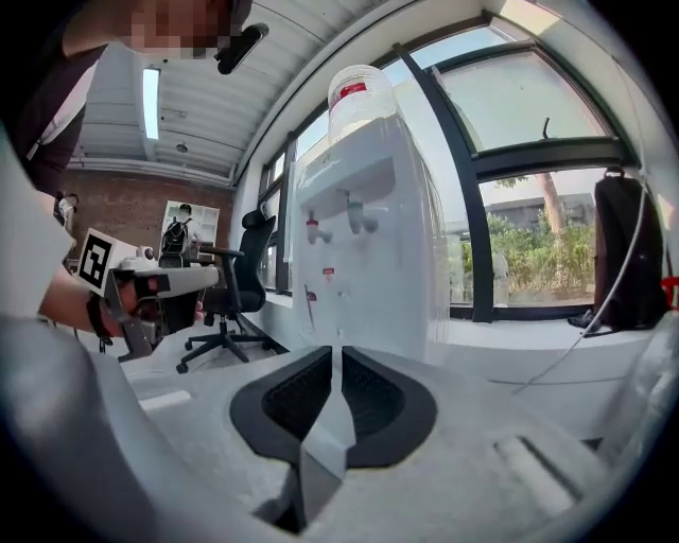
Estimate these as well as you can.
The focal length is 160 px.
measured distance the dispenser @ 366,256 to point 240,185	352.1 centimeters
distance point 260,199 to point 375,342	287.1 centimeters
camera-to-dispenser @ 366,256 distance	26.0 centimeters
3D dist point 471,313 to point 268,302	127.8 centimeters
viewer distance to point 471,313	52.5 centimeters
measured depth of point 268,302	119.9 centimeters
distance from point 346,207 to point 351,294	16.4 centimeters
